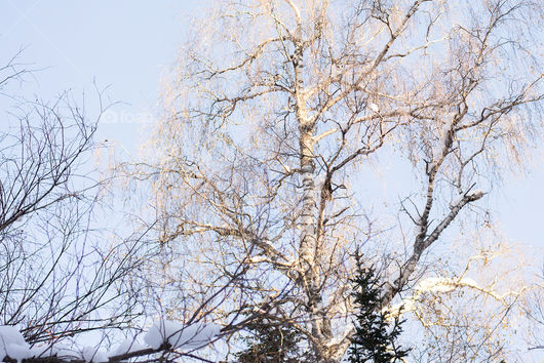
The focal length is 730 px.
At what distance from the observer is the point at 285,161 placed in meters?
10.3

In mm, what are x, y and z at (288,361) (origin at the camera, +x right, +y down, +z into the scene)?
(137, 1388, 5708)

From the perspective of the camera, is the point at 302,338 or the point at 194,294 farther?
the point at 302,338

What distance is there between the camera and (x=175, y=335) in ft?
11.6

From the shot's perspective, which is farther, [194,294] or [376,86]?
[376,86]

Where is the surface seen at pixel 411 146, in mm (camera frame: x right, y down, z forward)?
(2022, -515, 10438)

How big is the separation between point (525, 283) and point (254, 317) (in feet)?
25.0

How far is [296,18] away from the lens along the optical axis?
11.5 meters

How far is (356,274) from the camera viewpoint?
32.2 ft

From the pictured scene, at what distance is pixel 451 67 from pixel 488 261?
2874mm

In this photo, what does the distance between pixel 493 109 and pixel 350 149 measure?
2.13 meters

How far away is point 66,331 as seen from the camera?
472 centimetres

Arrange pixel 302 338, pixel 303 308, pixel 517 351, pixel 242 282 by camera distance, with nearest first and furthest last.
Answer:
pixel 242 282 → pixel 303 308 → pixel 302 338 → pixel 517 351

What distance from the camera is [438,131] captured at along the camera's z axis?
10319 mm

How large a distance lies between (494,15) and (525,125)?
1.72m

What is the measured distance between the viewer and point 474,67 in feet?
33.7

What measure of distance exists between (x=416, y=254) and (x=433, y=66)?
9.83ft

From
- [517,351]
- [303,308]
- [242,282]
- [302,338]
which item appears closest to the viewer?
[242,282]

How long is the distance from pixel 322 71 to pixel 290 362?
19.8 ft

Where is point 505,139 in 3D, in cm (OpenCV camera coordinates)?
(341, -61, 1043)

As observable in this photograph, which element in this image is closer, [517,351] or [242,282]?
[242,282]

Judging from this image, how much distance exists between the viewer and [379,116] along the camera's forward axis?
34.3 feet

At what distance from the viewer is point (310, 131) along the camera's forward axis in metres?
10.9
